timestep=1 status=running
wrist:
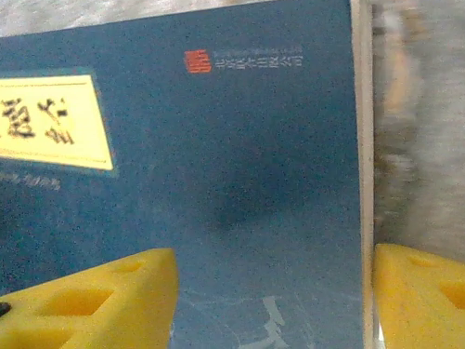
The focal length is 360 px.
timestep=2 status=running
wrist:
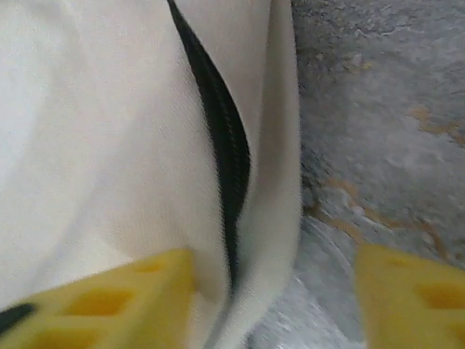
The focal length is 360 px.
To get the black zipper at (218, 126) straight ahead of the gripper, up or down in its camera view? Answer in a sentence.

The gripper, to aim squarely at the black zipper at (218, 126), must move in the image up.

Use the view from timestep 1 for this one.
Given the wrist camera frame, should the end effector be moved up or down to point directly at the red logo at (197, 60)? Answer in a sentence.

As shown by the wrist cam, the gripper reaches the red logo at (197, 60) in aim by moving up.

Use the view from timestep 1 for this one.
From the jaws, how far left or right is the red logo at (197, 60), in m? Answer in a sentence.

With respect to the gripper tips, the lateral displacement of the red logo at (197, 60) is 0.019 meters left.

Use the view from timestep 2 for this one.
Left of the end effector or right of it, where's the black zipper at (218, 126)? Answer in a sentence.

The lateral correction needed for the black zipper at (218, 126) is to the left.

